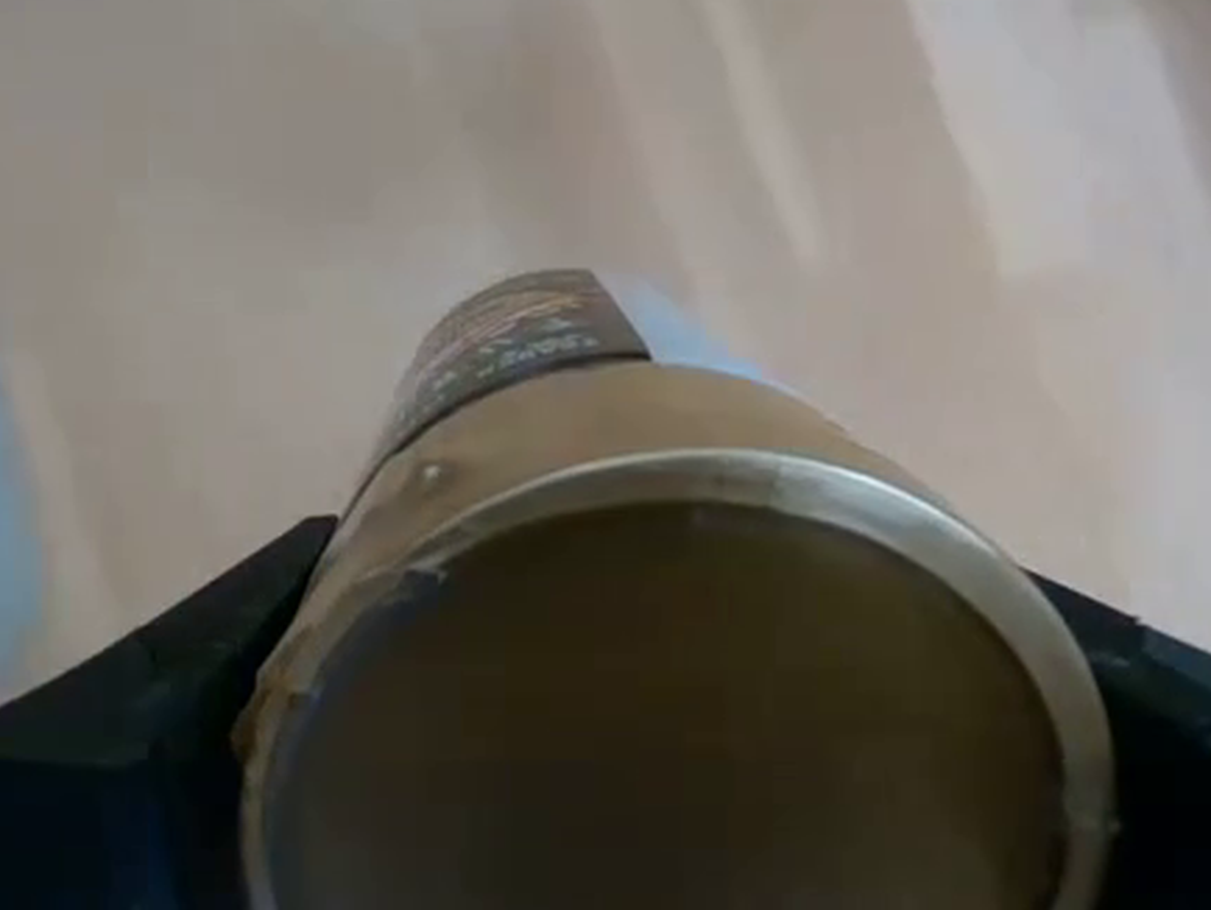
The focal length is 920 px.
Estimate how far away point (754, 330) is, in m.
0.276
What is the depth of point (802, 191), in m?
0.278
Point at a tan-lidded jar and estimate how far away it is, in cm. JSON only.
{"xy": [668, 679], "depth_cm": 6.6}
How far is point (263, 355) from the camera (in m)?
0.274
